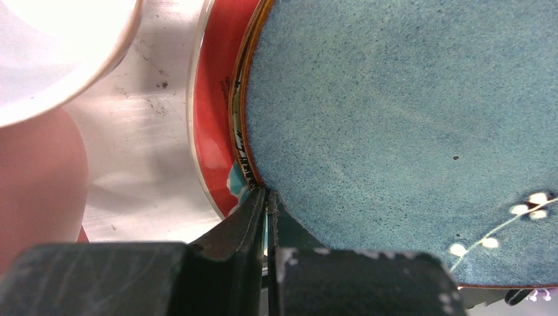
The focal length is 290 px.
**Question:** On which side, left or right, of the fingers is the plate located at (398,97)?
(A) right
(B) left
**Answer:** (A)

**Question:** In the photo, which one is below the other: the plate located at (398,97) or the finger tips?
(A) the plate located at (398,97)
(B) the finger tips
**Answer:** (B)

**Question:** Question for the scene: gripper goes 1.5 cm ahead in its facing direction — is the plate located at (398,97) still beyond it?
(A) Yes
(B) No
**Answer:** (A)

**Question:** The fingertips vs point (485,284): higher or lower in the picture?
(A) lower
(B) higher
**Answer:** (B)

